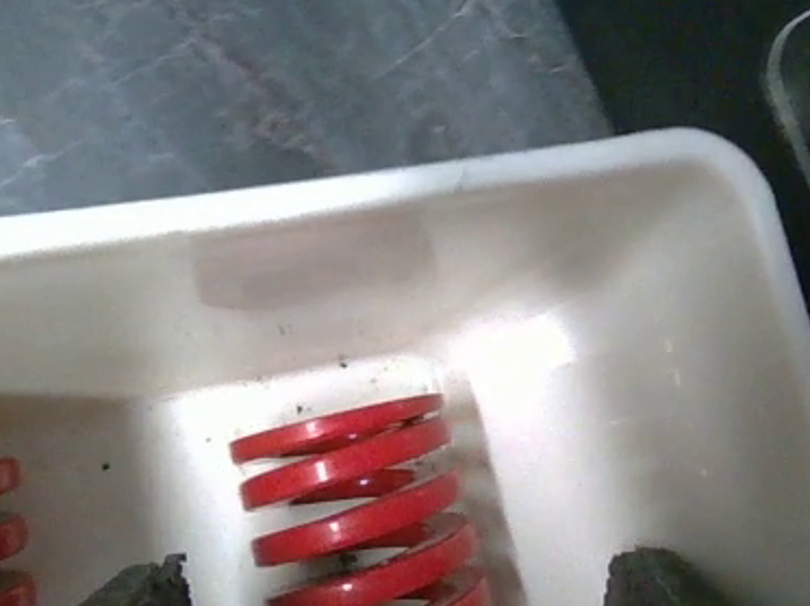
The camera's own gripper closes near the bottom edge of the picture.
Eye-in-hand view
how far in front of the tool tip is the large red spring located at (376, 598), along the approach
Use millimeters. 6 mm.
